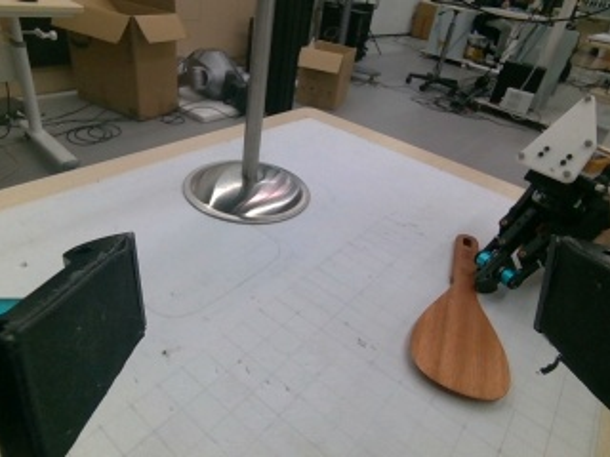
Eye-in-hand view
- What's the distance between the spatula at pixel x=458, y=337 and point x=569, y=223, in metres? Number only.
= 0.150
- How far is point x=515, y=122 beyond the spatula at pixel x=458, y=337 as seen from the camera, in metres? Number only.
= 2.956
- Tell me the distance from the camera to point x=140, y=69. (Unit: metres) Number only.
= 2.106
- How far away from the viewer does point x=448, y=216 sit, in metres? Number only.
= 0.518
- Point x=521, y=244 vs point x=212, y=374: is the first one nearer the camera? True or false?
= False
